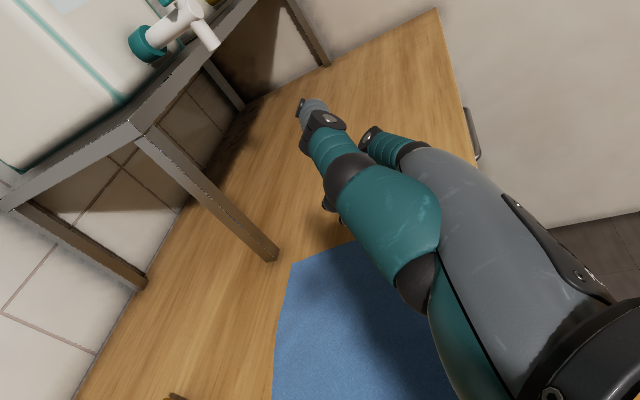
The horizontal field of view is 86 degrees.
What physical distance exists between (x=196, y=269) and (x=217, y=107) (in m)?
0.551

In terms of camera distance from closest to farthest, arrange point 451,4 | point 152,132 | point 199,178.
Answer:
point 152,132 < point 199,178 < point 451,4

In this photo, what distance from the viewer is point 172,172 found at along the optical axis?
374 mm

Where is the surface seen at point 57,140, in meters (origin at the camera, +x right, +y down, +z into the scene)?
(-0.316, -0.072, 0.412)

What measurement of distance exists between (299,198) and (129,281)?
333 mm

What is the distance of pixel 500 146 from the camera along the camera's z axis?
102.4cm

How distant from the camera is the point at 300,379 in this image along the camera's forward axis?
33.3cm

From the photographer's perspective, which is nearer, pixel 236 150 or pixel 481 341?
pixel 481 341

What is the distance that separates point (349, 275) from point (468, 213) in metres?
0.304

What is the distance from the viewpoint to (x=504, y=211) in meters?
0.095

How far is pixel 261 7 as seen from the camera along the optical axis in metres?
0.843

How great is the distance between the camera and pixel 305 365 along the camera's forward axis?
34.0 centimetres

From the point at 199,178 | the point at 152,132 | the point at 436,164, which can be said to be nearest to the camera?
the point at 436,164

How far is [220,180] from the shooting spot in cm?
76.0

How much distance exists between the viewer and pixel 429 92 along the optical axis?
555 mm

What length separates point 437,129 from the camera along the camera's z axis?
0.481 metres

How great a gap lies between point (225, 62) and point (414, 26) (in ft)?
1.691

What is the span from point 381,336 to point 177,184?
2.013 feet

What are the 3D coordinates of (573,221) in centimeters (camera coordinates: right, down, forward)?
(88.6, 7.5, 119.6)

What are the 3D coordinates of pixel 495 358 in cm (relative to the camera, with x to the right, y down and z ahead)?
(3.5, 3.2, 6.8)

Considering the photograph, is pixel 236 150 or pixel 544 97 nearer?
pixel 236 150

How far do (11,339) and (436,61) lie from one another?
778 millimetres

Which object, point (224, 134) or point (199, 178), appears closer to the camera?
point (199, 178)
